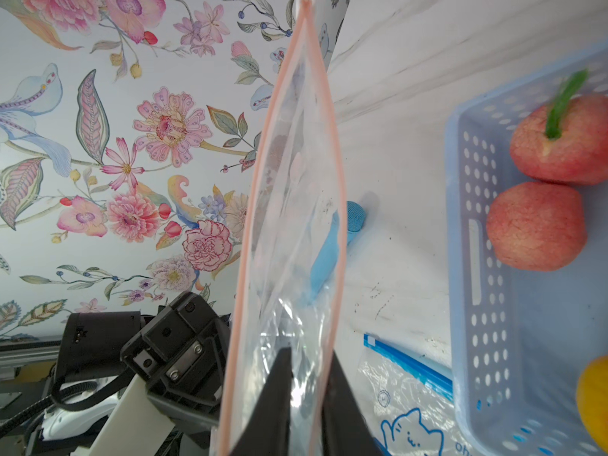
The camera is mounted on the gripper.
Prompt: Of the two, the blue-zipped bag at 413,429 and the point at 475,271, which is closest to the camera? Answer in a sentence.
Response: Between the blue-zipped bag at 413,429 and the point at 475,271, the lens is nearest to the point at 475,271.

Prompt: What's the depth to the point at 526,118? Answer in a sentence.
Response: The estimated depth of the point at 526,118 from the camera is 20.5 cm.

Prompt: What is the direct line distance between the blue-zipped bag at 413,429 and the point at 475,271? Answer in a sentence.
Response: The distance from the blue-zipped bag at 413,429 to the point at 475,271 is 22.0 cm.

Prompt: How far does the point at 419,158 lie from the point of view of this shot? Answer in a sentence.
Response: The range from the camera to the point at 419,158 is 34.0 cm.

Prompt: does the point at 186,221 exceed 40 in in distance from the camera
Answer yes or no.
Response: no

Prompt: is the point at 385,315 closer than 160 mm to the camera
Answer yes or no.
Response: no

